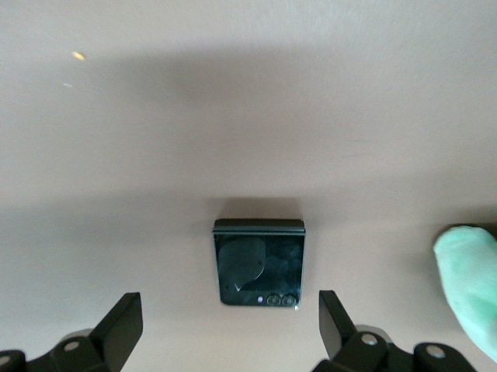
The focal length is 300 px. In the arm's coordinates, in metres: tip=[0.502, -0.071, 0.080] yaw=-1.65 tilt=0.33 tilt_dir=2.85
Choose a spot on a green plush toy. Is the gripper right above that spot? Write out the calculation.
Green plush toy: pixel (464, 248)
Spot straight below the gripper: (242, 222)
Offset right in the image ≈ 0.163 m
Offset up in the image ≈ -0.011 m
Image right, in the arm's axes = (cos(yaw), sin(yaw)) = (cos(-1.65), sin(-1.65)) = (-0.079, -0.997)
Image up, in the arm's axes = (-sin(yaw), cos(yaw)) = (0.997, -0.079)
Move = offset right · image right + offset up · image up = 0.163 · (-0.079, -0.997) + (-0.011) · (0.997, -0.079) = (-0.024, -0.162) m
New position = tip + move = (0.502, -0.071) + (-0.024, -0.162) = (0.478, -0.233) m
Length of the move = √((-0.024)² + (-0.162)²) = 0.164 m
Lined up (within 0.02 m)? 0.164 ≥ 0.02, so no
